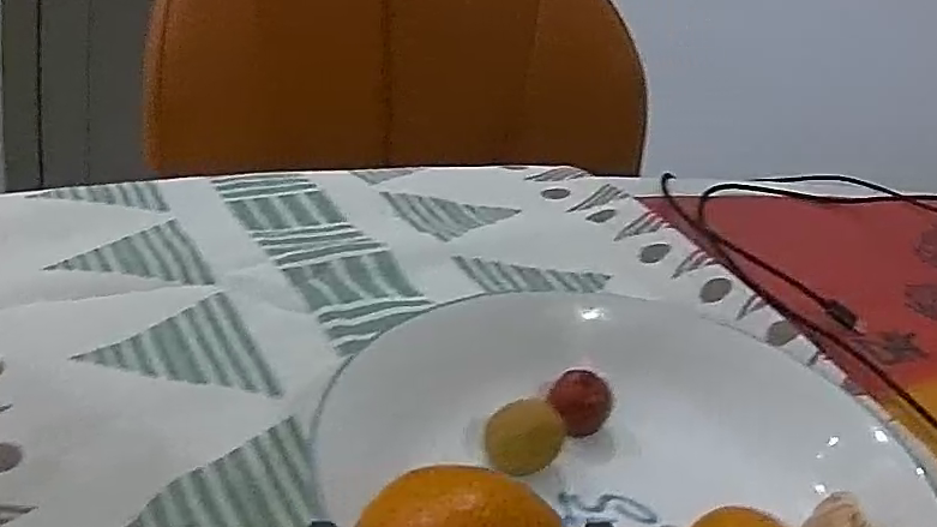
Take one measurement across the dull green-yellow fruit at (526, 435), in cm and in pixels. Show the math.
True span ≈ 2.8 cm
Edge pixels: (485, 450), (563, 423)
Apparent span = √((563 - 485)² + (450 - 423)²) = 83 px
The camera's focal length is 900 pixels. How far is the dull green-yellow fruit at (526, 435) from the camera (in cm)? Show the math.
Distance = focal length × true span / apparent span = 900 × 2.8 / 83 = 30.4 cm
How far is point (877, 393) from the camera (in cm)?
41.3
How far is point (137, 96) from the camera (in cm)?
158.2
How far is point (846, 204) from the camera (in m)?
0.655
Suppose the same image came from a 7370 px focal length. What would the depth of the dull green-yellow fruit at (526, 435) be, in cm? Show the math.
Distance = focal length × true span / apparent span = 7370 × 2.8 / 83 = 248.6 cm
